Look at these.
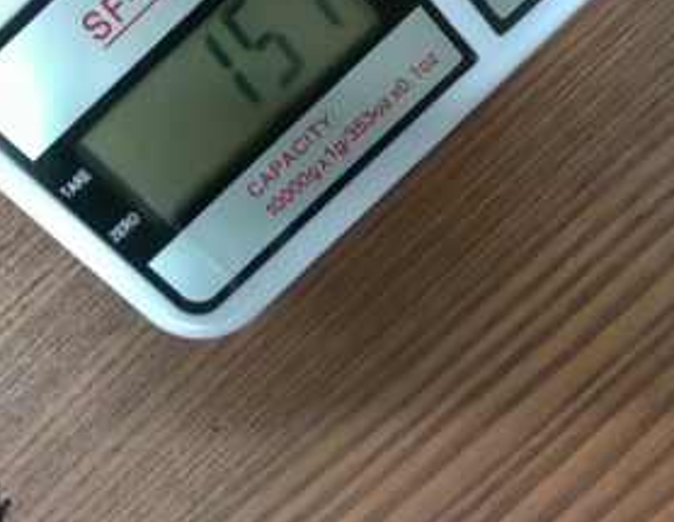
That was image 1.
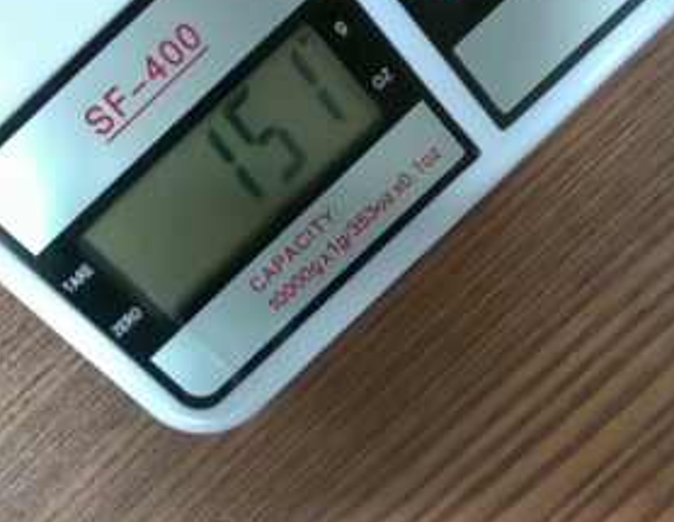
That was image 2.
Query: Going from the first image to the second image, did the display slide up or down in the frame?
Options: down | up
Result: down
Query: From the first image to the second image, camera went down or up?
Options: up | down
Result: up
